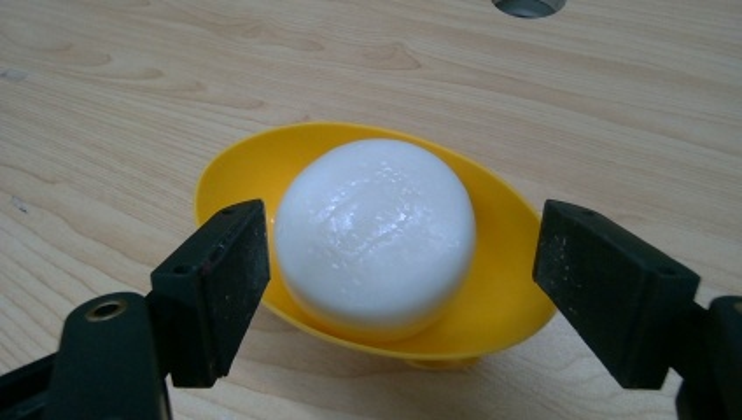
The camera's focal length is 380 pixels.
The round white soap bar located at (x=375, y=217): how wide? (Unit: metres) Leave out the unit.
0.063
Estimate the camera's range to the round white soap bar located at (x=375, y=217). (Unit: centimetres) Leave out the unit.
11.7
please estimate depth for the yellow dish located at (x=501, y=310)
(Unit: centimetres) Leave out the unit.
12.1
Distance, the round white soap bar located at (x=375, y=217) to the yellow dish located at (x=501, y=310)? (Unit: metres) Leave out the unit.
0.050
